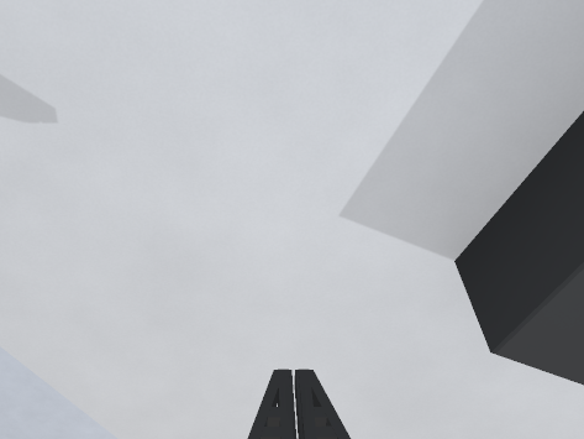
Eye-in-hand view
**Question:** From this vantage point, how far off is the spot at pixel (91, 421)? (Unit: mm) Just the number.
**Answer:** 1259

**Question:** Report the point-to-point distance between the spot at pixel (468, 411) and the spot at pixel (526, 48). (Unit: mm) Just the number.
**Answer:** 160

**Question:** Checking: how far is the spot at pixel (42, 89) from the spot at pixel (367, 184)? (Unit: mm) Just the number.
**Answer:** 100

